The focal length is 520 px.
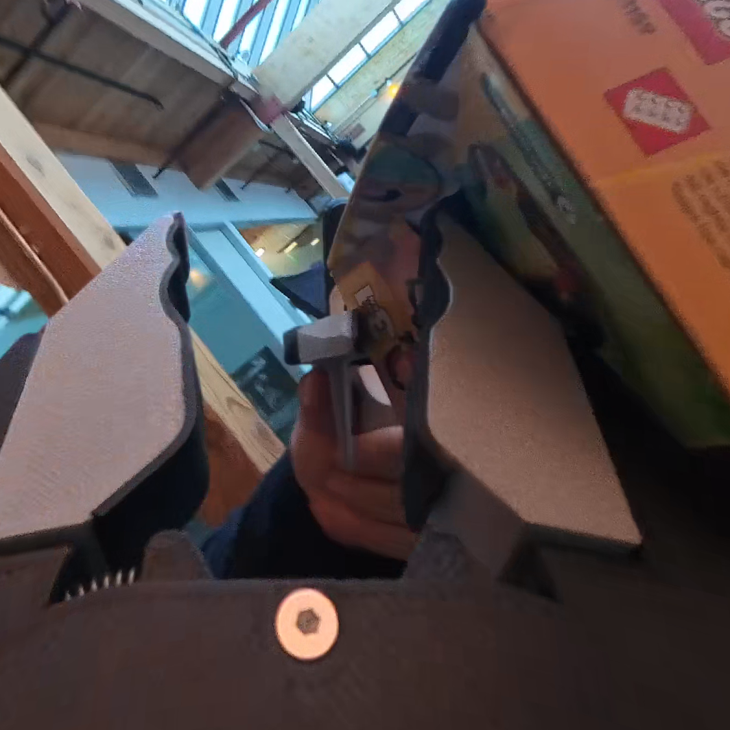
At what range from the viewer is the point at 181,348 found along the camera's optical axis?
8.6 centimetres

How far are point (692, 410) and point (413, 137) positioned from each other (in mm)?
71

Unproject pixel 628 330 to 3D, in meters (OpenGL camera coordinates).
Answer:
(0.037, 0.006, -0.080)

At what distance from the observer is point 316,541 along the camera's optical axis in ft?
1.04

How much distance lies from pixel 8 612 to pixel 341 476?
0.21 meters

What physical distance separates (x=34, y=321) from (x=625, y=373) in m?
4.35

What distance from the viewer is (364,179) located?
0.13 meters

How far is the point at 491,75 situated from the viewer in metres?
0.07

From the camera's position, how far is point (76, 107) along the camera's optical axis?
136.42 inches

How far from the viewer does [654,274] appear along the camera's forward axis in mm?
67

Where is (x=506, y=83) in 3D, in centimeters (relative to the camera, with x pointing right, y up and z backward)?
(2.0, 4.1, -7.2)

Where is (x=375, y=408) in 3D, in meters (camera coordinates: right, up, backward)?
(0.003, -0.016, -0.252)

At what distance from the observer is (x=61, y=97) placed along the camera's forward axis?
10.765 feet

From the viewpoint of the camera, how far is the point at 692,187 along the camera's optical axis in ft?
0.23

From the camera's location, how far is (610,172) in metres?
0.07
